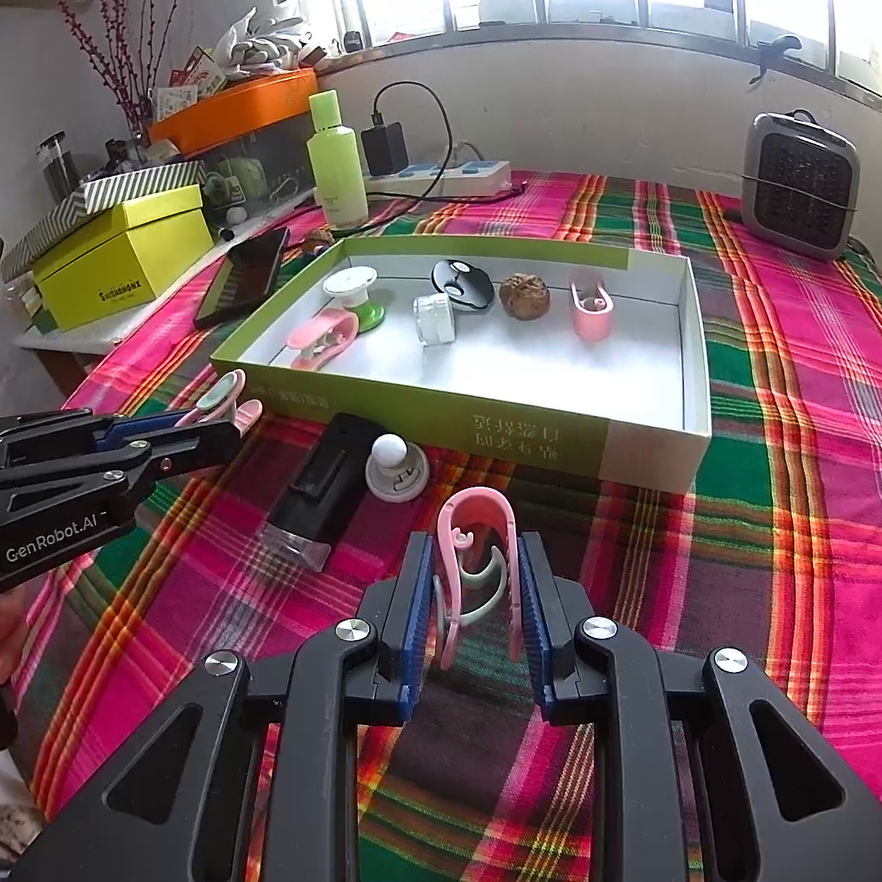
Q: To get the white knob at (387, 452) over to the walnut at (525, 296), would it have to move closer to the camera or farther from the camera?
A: farther
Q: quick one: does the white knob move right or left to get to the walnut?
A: right
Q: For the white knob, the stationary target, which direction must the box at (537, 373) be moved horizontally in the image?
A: left
